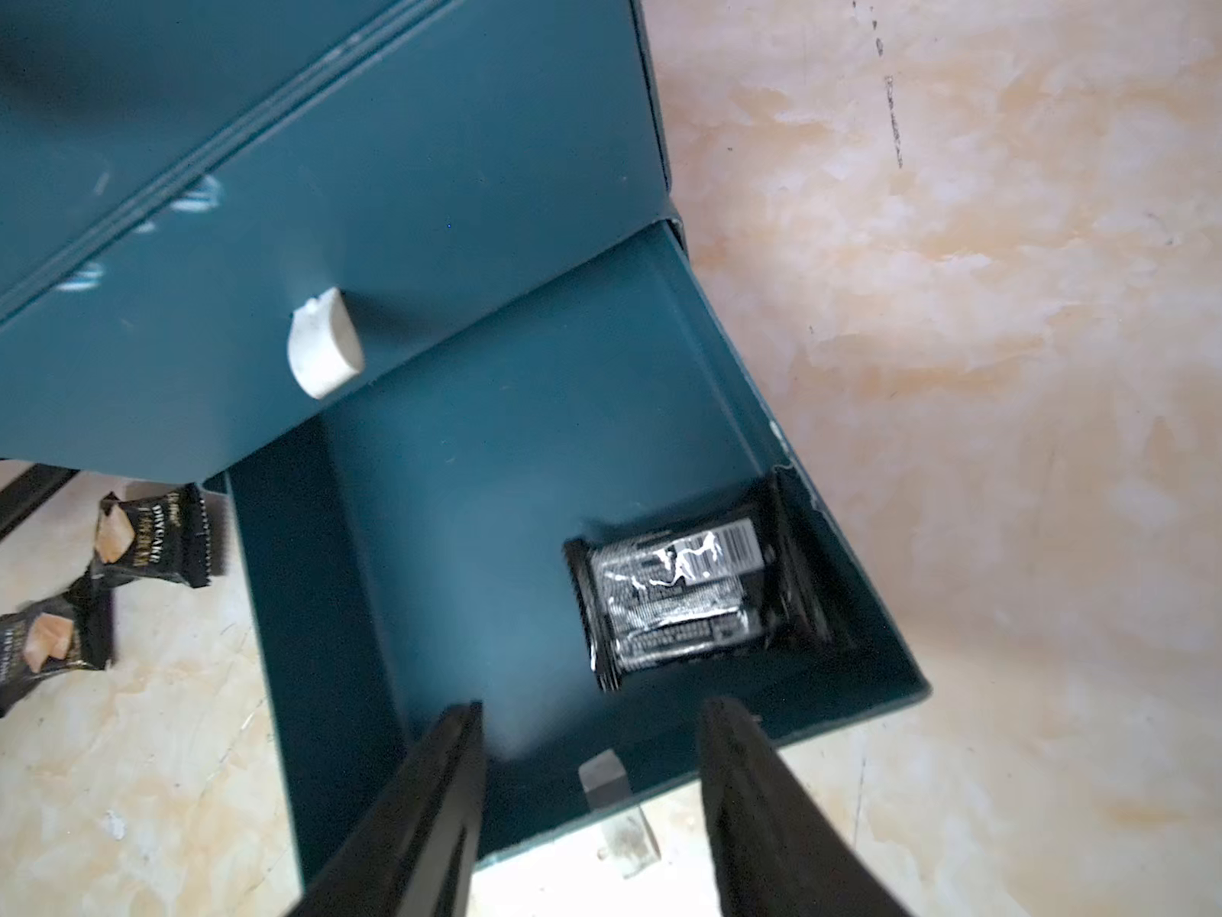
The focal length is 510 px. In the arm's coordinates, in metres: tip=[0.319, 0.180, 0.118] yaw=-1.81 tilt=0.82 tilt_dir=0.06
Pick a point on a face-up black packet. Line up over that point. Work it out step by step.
Face-up black packet: at (52, 638)
Going straight down, the gripper lands at: (670, 686)
Error right in the image ≈ -0.330 m
Error up in the image ≈ 0.012 m
Image right, in the arm's axes = (cos(yaw), sin(yaw)) = (cos(-1.81), sin(-1.81)) = (-0.237, -0.972)
Image up, in the arm's axes = (-sin(yaw), cos(yaw)) = (0.972, -0.237)
Move = error right · image right + error up · image up = -0.330 · (-0.237, -0.972) + 0.012 · (0.972, -0.237) = (0.090, 0.318) m
Goal = tip + move = (0.319, 0.180) + (0.090, 0.318) = (0.409, 0.498) m
Distance to move = √(0.090² + 0.318²) = 0.330 m
Lined up already (within 0.02 m)? 0.330 ≥ 0.02, so no
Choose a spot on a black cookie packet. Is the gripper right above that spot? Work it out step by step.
Black cookie packet: at (713, 587)
Going straight down, the gripper lands at: (670, 686)
Error right in the image ≈ 0.019 m
Error up in the image ≈ 0.032 m
Image right, in the arm's axes = (cos(yaw), sin(yaw)) = (cos(-1.81), sin(-1.81)) = (-0.237, -0.972)
Image up, in the arm's axes = (-sin(yaw), cos(yaw)) = (0.972, -0.237)
Move = error right · image right + error up · image up = 0.019 · (-0.237, -0.972) + 0.032 · (0.972, -0.237) = (0.027, -0.026) m
Goal = tip + move = (0.319, 0.180) + (0.027, -0.026) = (0.346, 0.154) m
Distance to move = √(0.027² + (-0.026)²) = 0.037 m
Lined up (within 0.02 m)? 0.037 ≥ 0.02, so no
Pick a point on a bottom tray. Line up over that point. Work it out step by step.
Bottom tray: at (581, 418)
Going straight down, the gripper lands at: (670, 686)
Error right in the image ≈ -0.033 m
Error up in the image ≈ 0.100 m
Image right, in the arm's axes = (cos(yaw), sin(yaw)) = (cos(-1.81), sin(-1.81)) = (-0.237, -0.972)
Image up, in the arm's axes = (-sin(yaw), cos(yaw)) = (0.972, -0.237)
Move = error right · image right + error up · image up = -0.033 · (-0.237, -0.972) + 0.100 · (0.972, -0.237) = (0.105, 0.008) m
Goal = tip + move = (0.319, 0.180) + (0.105, 0.008) = (0.424, 0.188) m
Distance to move = √(0.105² + 0.008²) = 0.105 m
Lined up already (within 0.02 m)? 0.105 ≥ 0.02, so no
